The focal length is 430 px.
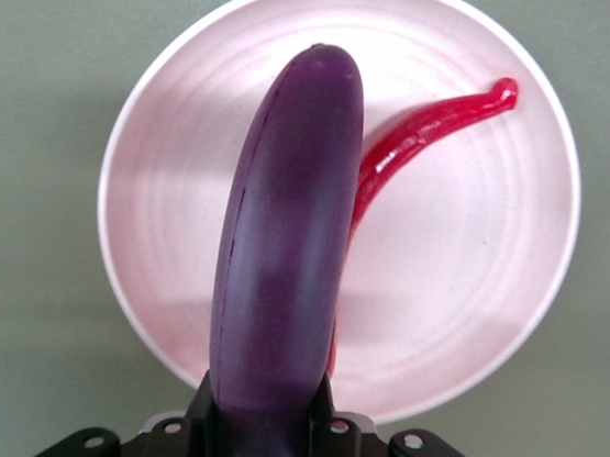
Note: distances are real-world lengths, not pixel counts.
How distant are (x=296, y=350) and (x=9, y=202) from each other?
0.542ft

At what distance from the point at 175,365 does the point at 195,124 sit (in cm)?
11.4

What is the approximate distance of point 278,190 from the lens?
0.11 meters

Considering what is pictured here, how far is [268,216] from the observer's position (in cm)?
11.2

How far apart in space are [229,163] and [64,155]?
76 mm

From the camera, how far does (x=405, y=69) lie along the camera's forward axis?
0.17m

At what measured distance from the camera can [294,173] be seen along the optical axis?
0.11 metres

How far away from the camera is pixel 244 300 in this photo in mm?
117

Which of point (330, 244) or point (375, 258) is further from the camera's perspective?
point (375, 258)

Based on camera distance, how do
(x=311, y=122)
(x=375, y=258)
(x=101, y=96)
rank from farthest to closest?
(x=375, y=258)
(x=101, y=96)
(x=311, y=122)

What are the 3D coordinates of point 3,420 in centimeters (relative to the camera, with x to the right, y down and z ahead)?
(-17.9, 11.4, 24.5)

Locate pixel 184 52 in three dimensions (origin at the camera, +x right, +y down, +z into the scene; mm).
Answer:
(-46, -68, 162)

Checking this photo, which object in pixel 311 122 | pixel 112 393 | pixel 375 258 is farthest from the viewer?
pixel 112 393

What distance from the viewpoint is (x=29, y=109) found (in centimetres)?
18.2

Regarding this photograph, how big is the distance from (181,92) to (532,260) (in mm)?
170

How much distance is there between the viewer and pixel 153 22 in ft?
0.56

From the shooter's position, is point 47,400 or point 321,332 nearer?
point 321,332

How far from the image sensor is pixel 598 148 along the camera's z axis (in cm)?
19.5

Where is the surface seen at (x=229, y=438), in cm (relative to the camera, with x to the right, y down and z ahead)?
(-2.3, 6.3, 12.6)

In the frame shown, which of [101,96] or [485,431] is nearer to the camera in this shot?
[101,96]

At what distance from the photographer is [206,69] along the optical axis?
0.547ft

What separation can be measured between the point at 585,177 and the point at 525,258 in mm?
47

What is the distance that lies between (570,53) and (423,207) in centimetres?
8.6
